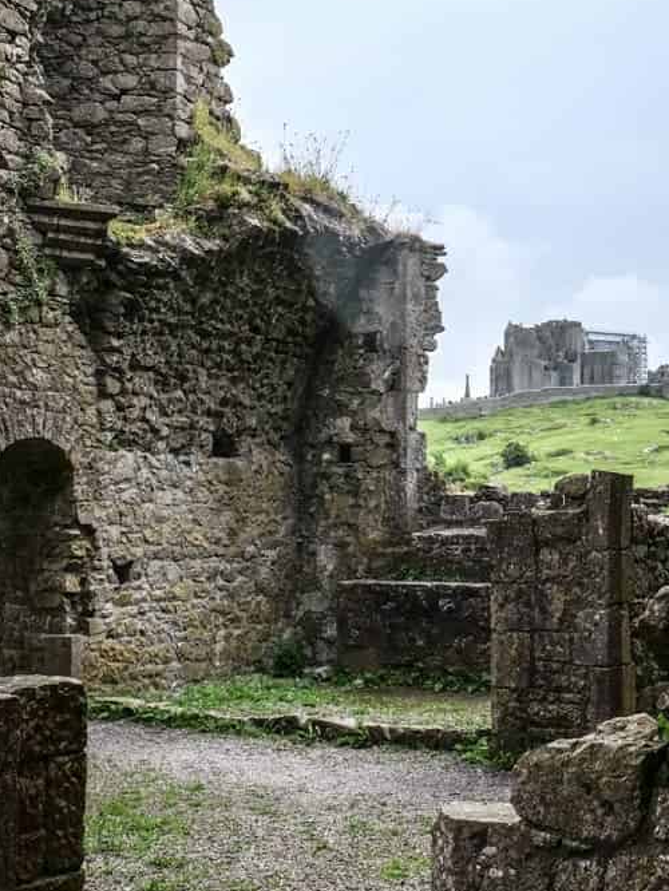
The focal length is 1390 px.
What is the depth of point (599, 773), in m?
3.004
